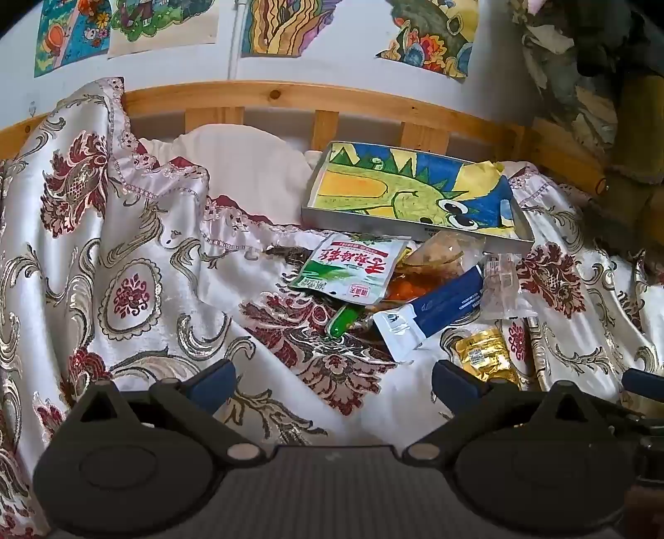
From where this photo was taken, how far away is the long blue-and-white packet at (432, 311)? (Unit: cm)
Around 27.7 cm.
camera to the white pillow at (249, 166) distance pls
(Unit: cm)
Roughly 48.1 cm from the viewpoint.
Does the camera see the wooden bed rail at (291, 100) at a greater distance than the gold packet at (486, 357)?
yep
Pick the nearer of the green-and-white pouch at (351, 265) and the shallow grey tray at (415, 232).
The green-and-white pouch is nearer.
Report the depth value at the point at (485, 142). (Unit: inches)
I'd say 24.6 in.
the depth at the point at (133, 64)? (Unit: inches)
16.4 in.
